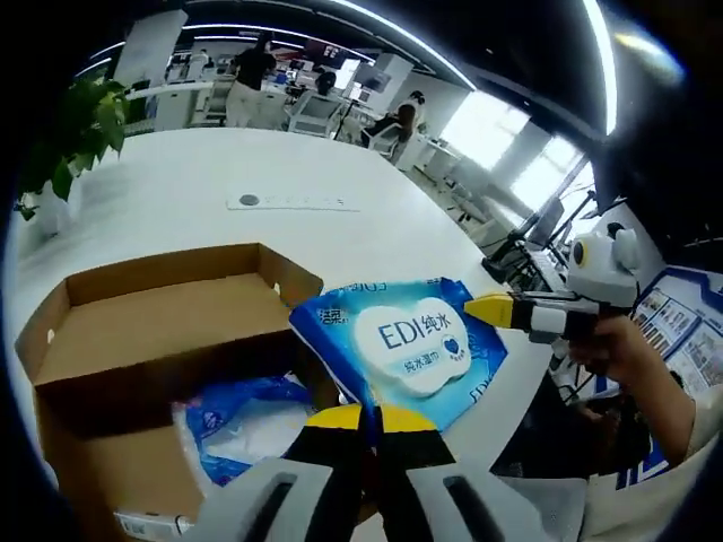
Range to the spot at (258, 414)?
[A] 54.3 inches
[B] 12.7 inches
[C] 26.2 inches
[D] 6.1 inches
D
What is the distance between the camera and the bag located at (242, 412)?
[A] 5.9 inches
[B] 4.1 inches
A
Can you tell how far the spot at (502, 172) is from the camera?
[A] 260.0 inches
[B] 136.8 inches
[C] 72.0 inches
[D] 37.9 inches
B
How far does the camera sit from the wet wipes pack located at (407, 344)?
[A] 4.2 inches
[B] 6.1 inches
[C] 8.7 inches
B
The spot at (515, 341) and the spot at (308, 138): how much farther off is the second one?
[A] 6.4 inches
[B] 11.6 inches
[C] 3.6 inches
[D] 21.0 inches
B
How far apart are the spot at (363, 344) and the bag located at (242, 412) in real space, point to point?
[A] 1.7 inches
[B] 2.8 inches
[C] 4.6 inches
C
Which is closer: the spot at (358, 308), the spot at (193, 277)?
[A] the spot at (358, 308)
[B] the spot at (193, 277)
A
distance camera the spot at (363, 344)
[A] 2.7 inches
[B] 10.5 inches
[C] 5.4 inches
C
